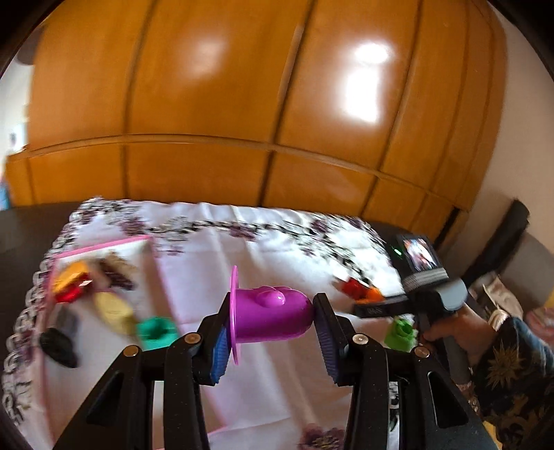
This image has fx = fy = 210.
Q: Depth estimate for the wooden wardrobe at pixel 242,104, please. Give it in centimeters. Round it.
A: The depth is 41 centimeters.
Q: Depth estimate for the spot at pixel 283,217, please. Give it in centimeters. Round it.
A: The depth is 52 centimeters.
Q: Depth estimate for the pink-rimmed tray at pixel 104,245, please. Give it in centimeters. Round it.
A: The depth is 25 centimeters.
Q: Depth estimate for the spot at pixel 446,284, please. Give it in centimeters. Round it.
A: The depth is 18 centimeters.
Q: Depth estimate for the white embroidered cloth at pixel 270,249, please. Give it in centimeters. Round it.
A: The depth is 40 centimeters.
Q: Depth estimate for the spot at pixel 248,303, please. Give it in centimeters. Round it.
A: The depth is 10 centimeters.
